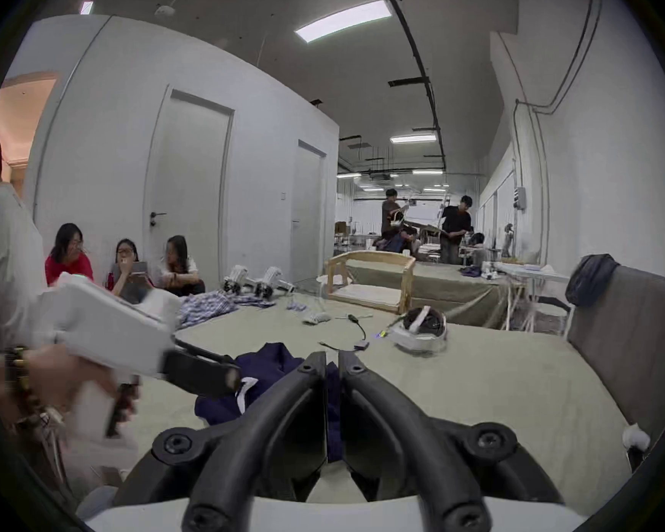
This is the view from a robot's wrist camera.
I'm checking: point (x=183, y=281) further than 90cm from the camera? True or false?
true
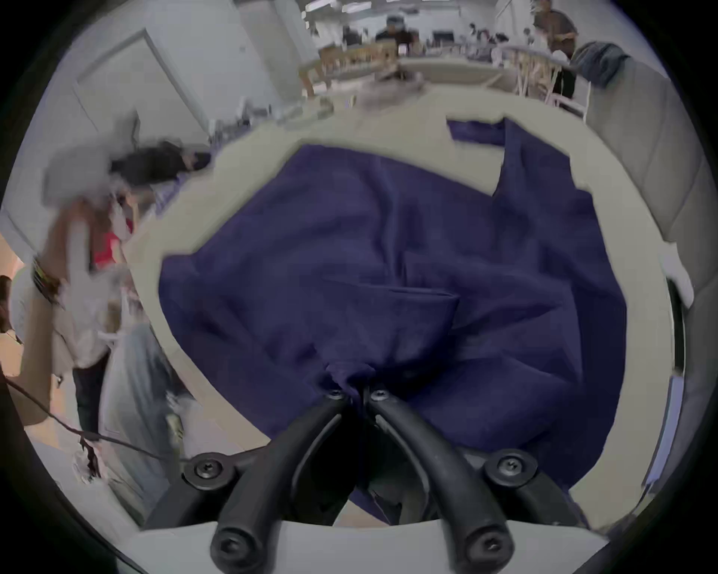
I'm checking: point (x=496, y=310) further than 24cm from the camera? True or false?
false
